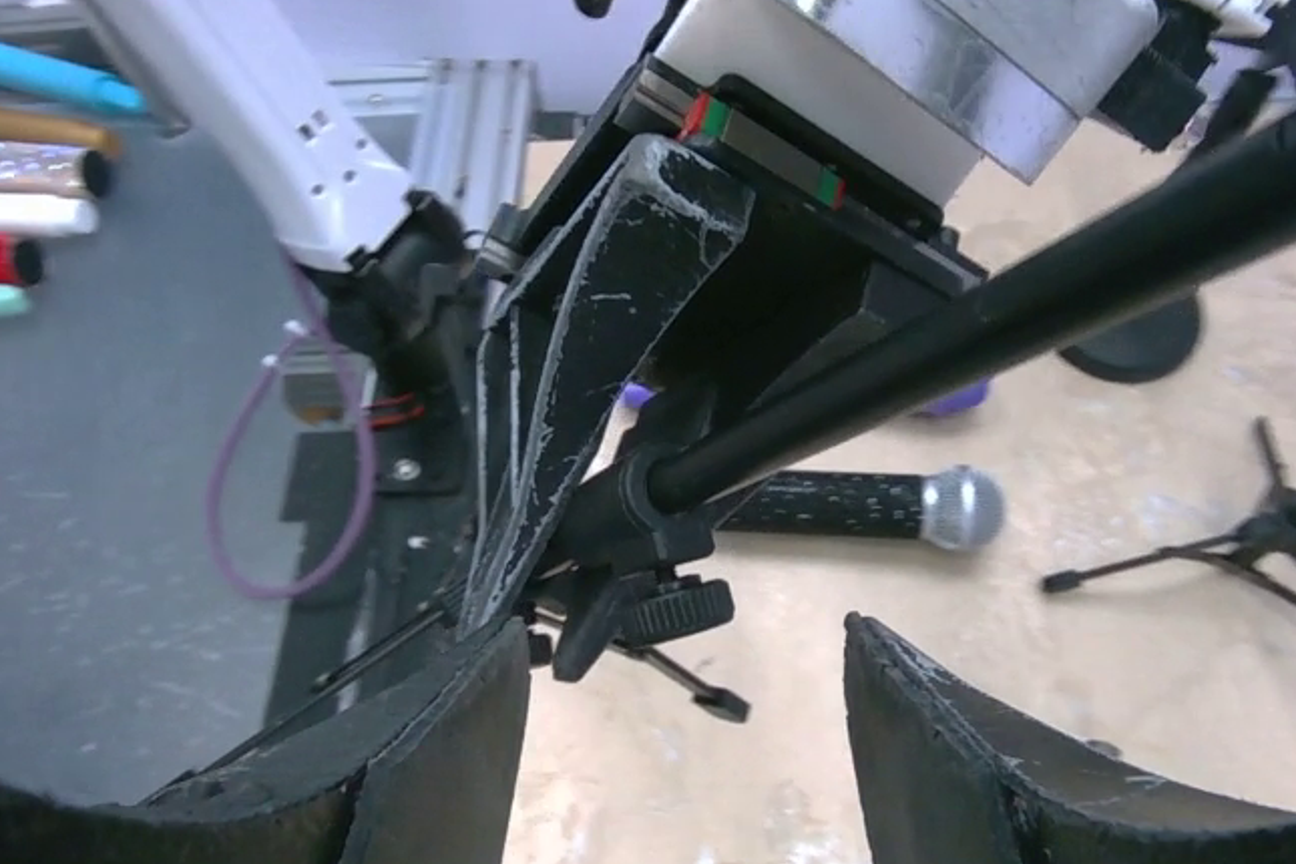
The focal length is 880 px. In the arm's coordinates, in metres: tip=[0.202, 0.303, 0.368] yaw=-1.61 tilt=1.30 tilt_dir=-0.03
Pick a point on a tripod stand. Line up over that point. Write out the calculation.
Tripod stand: at (1292, 527)
Going straight down, the gripper lands at: (725, 848)
Error right in the image ≈ 0.299 m
Error up in the image ≈ 0.144 m
Image right, in the arm's axes = (cos(yaw), sin(yaw)) = (cos(-1.61), sin(-1.61)) = (-0.039, -0.999)
Image up, in the arm's axes = (-sin(yaw), cos(yaw)) = (0.999, -0.039)
Move = error right * image right + error up * image up = 0.299 * (-0.039, -0.999) + 0.144 * (0.999, -0.039) = (0.132, -0.304) m
Target = tip + move = (0.202, 0.303) + (0.132, -0.304) = (0.334, -0.001) m
Distance to move = sqrt(0.132^2 + (-0.304)^2) = 0.331 m
Lined up before moving (within 0.02 m)? 0.331 >= 0.02, so no
